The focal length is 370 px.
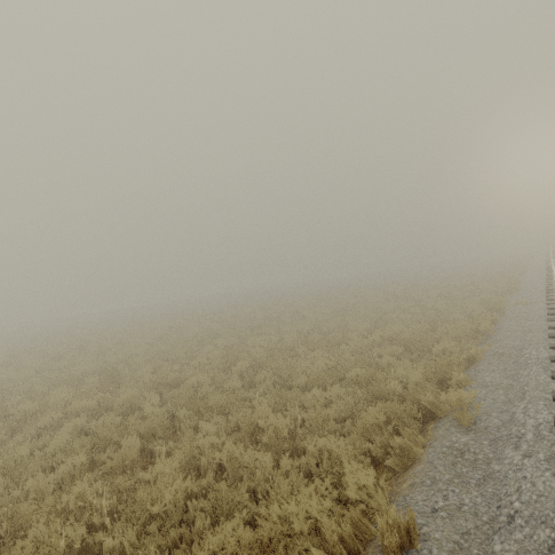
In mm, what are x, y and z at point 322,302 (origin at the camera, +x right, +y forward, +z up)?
(3461, 28815, -1909)

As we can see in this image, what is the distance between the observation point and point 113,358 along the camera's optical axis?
51.3 ft

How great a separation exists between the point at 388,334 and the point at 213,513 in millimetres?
9476

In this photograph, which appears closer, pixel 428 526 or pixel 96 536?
pixel 428 526

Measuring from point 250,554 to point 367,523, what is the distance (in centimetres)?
139

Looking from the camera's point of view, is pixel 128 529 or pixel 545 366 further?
pixel 545 366

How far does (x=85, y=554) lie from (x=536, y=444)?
19.5 feet

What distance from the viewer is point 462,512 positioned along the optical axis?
160 inches

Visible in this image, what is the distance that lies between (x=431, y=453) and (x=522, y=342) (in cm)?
634

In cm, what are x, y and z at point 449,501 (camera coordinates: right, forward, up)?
(189, 425, -245)

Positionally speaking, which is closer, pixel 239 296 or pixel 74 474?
pixel 74 474

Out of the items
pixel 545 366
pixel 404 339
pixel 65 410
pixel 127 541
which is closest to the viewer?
pixel 127 541

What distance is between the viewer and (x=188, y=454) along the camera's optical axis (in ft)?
23.6

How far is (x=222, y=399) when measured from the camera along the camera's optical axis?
8928 millimetres

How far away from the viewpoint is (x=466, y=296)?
65.3 ft

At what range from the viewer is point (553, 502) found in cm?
380

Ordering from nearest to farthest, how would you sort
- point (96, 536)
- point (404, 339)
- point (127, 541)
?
point (127, 541) → point (96, 536) → point (404, 339)

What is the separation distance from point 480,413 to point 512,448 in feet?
3.97

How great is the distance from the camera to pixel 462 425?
5923 mm

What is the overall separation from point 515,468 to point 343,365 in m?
5.68

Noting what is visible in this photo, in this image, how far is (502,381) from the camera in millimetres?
7448

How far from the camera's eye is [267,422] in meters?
6.98

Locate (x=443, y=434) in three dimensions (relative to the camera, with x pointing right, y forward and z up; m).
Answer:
(2.53, 5.82, -2.38)
